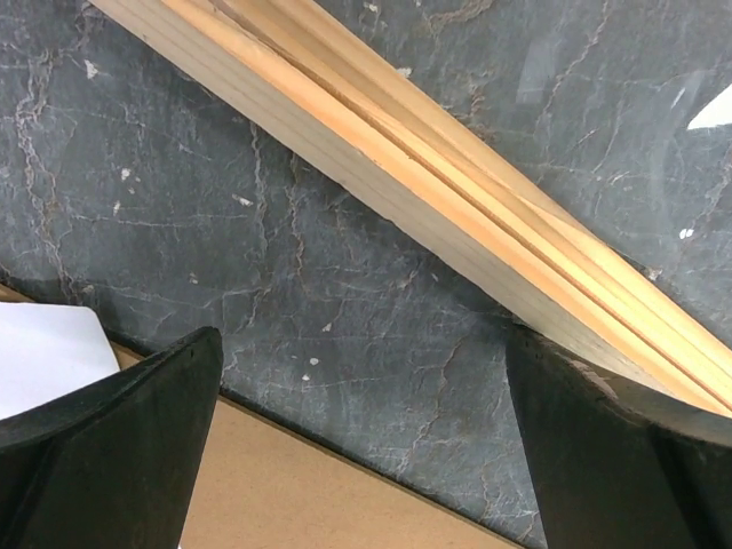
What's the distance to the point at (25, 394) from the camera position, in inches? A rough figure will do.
7
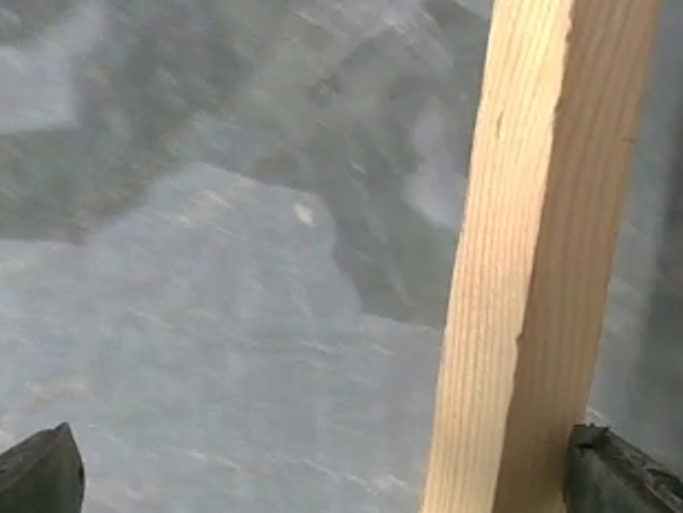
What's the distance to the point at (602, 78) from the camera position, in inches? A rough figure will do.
5
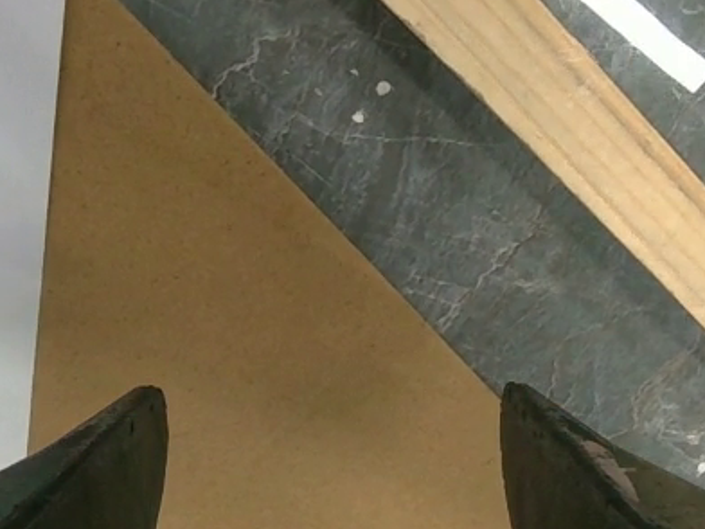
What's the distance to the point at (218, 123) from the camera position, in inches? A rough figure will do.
6
